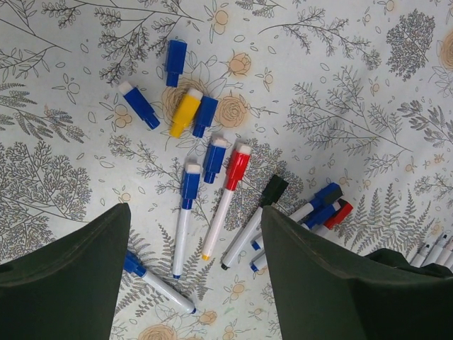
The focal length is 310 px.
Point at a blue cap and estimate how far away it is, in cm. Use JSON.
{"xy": [176, 49], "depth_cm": 22.5}
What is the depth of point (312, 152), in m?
0.296
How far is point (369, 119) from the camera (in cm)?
30.4
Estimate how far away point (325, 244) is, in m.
0.095
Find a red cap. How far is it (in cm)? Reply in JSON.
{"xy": [241, 156], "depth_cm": 26.2}
